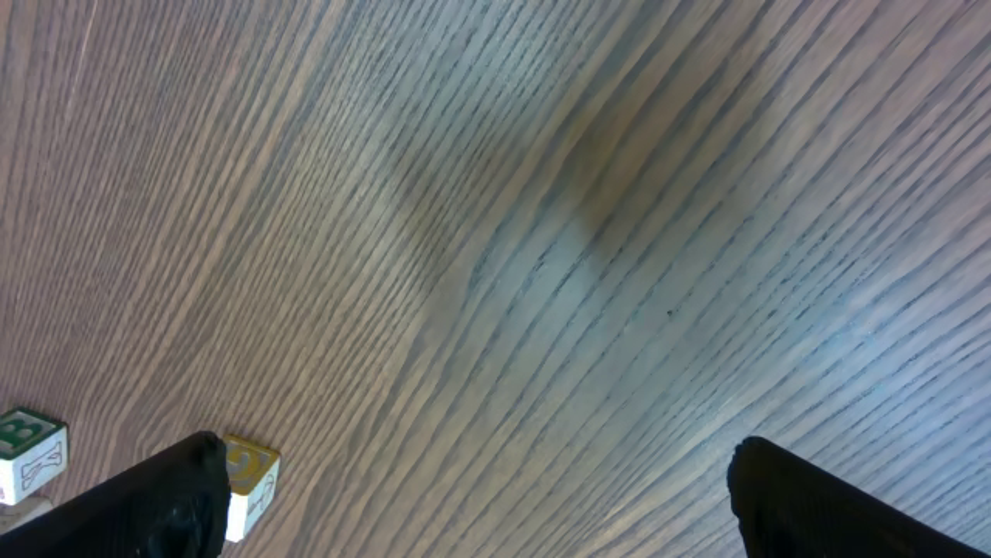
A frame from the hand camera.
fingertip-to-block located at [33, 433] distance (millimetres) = 290
